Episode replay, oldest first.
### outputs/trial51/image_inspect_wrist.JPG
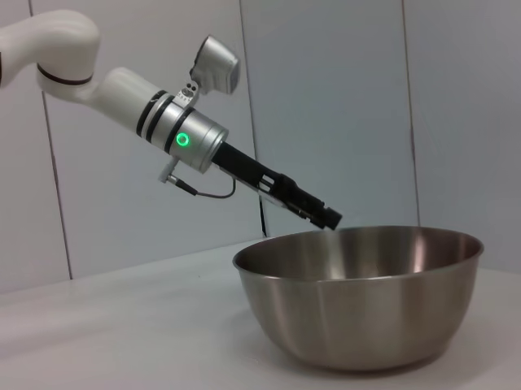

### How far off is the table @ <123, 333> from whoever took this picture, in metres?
0.554 m

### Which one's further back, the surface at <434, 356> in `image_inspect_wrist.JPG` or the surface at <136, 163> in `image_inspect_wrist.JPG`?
the surface at <136, 163> in `image_inspect_wrist.JPG`

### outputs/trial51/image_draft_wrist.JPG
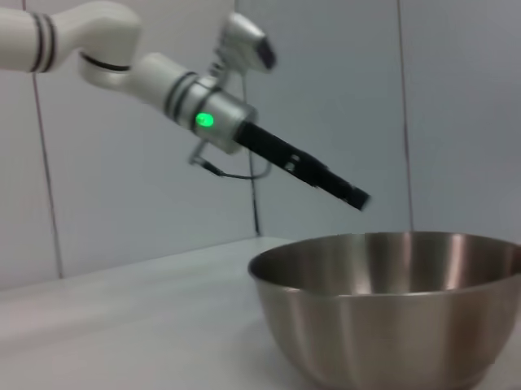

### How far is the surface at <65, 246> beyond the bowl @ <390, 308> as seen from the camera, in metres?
0.512 m

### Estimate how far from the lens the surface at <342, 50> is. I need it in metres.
0.811 m

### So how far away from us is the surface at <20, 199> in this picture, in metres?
0.794 m

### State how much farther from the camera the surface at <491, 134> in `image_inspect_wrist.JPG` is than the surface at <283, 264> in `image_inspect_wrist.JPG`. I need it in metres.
0.104 m

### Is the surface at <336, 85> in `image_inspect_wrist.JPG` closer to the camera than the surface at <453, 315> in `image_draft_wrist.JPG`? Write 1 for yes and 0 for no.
0

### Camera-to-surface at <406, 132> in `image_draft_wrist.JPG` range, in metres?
0.733 m

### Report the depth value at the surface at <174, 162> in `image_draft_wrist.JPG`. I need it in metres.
0.937 m

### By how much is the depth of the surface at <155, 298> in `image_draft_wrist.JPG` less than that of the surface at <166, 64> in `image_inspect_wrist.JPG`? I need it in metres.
0.260 m

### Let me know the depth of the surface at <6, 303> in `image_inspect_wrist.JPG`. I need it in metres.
0.727 m

